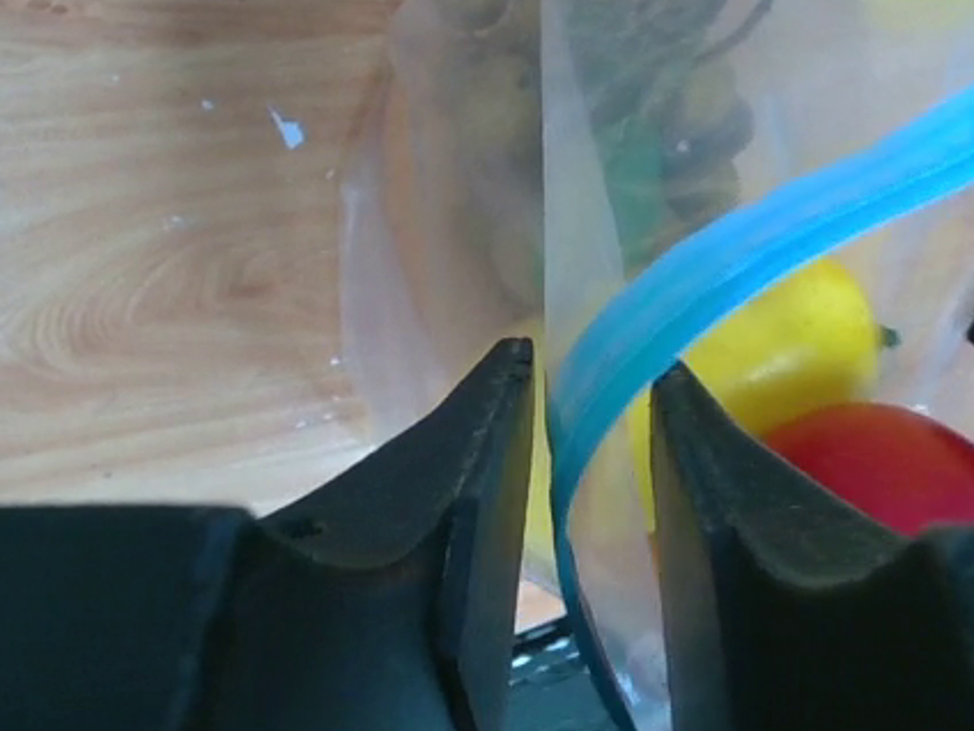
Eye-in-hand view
- If someone said the camera shows the red fruit at (887, 458) on the gripper's left, would you agree or disagree?
- Disagree.
- Is a right pan the correct fix for the blue zipper strip at (694, 279) being off-centre?
- Yes.
- Hauling the red fruit at (887, 458) over to the blue zipper strip at (694, 279), which side of the red fruit at (887, 458) is the leading side, right or left?
- Left.
- If the image were displayed upside down on a monitor, which of the blue zipper strip at (694, 279) or the red fruit at (887, 458) would a viewer see further down the screen?
- The blue zipper strip.
